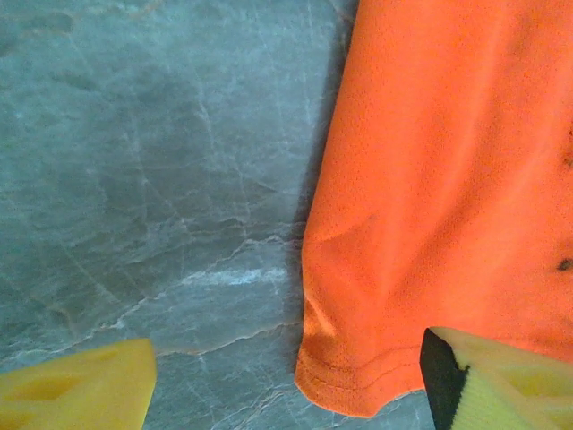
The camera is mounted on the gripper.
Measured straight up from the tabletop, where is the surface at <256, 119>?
0.0 in
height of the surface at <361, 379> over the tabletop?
0.9 in
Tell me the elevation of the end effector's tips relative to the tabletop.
1.4 in
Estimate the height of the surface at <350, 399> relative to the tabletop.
1.0 in
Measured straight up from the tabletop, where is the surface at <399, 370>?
0.6 in
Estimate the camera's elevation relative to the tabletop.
4.4 in
